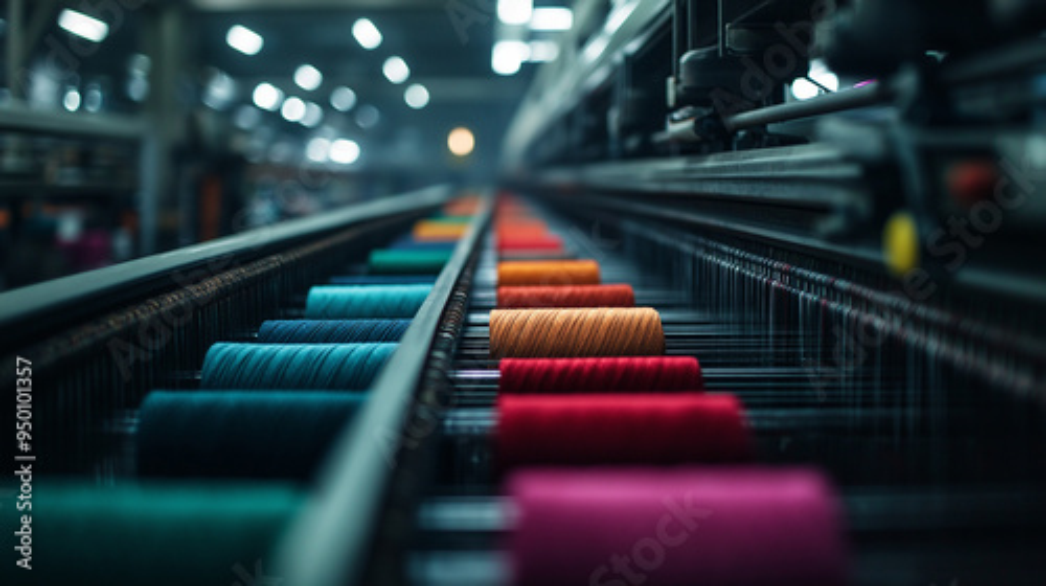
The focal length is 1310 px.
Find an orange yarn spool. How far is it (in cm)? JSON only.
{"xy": [576, 333], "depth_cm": 104.1}
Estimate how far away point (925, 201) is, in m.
0.748
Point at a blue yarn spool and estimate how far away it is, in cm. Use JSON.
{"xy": [239, 432], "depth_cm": 84.0}
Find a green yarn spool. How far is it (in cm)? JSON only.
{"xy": [293, 365], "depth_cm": 95.2}
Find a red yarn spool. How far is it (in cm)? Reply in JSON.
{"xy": [620, 430], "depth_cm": 80.4}
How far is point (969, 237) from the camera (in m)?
0.775
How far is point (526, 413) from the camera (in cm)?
80.9
